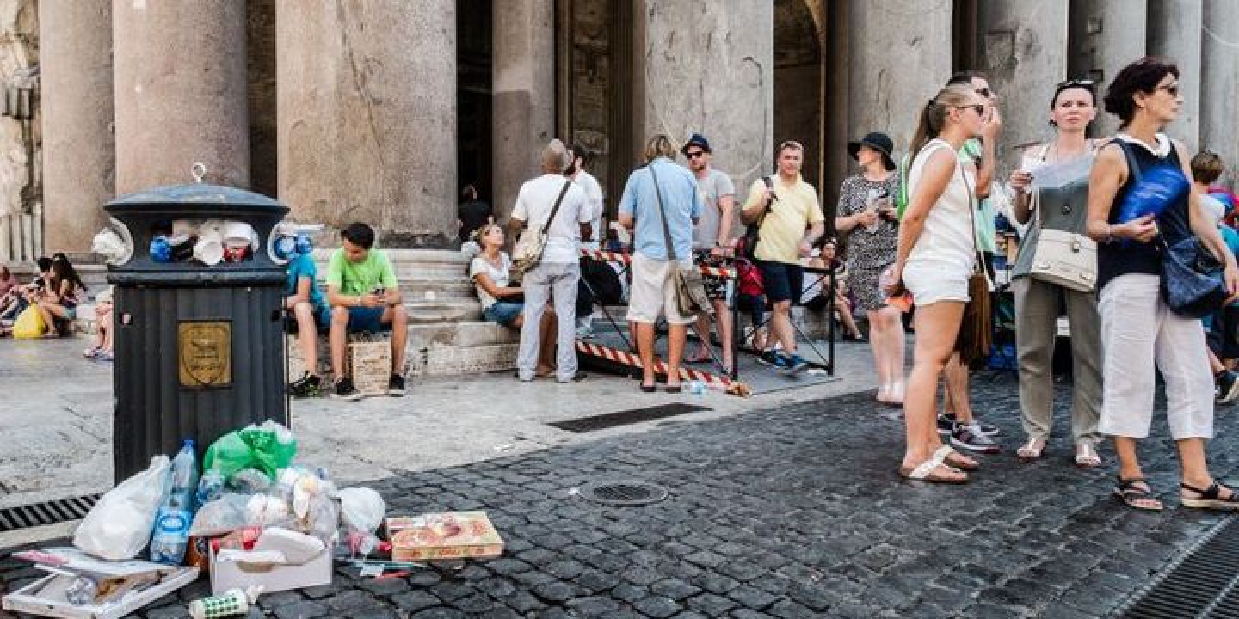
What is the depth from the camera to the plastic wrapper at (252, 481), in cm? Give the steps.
Edge pixels: (227, 481), (272, 481)
Physical size across the view ≈ 16.0 cm
Size in pixels = 272 - 227 = 45 px
Focal length ≈ 970 px
Distance = focal length * physical size / size in pixels = 970 * 16.0 / 45 = 344.9 cm
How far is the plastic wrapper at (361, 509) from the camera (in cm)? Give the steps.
Edge pixels: (340, 509), (386, 509)
Physical size across the view ≈ 16.8 cm
Size in pixels = 386 - 340 = 46 px
Distance = focal length * physical size / size in pixels = 970 * 16.8 / 46 = 354.3 cm
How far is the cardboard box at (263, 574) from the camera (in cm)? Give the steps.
Edge pixels: (209, 573), (332, 571)
Physical size across the view ≈ 39.1 cm
Size in pixels = sqrt((332 - 209)^2 + (573 - 571)^2) = 123 px
Distance = focal length * physical size / size in pixels = 970 * 39.1 / 123 = 308.3 cm
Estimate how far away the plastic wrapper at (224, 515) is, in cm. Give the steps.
Edge pixels: (190, 528), (247, 510)
Physical size across the view ≈ 19.9 cm
Size in pixels = sqrt((247 - 190)^2 + (528 - 510)^2) = 60 px
Distance = focal length * physical size / size in pixels = 970 * 19.9 / 60 = 321.7 cm
